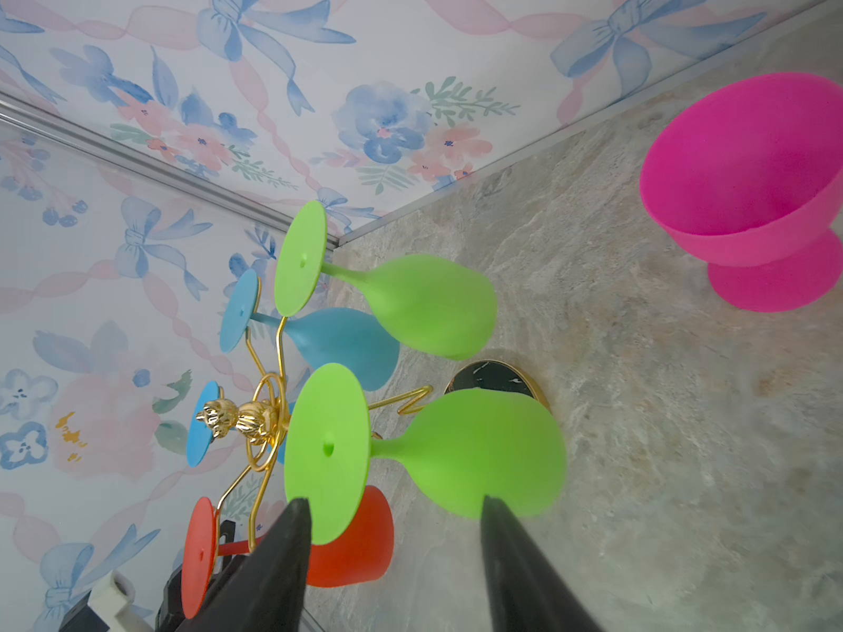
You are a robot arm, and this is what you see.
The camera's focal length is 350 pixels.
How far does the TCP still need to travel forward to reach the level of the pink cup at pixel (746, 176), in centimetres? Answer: About 17.4 cm.
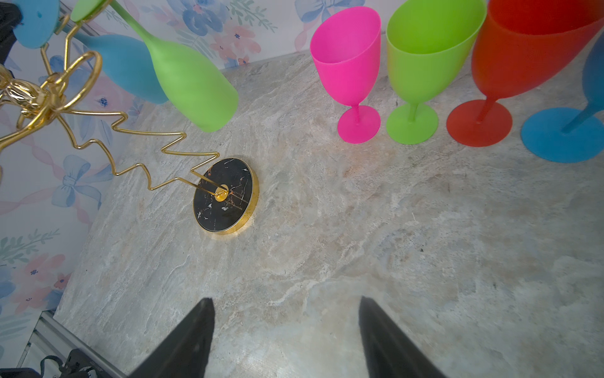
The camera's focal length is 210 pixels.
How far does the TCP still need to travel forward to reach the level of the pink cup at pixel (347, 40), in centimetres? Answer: About 27.6 cm.
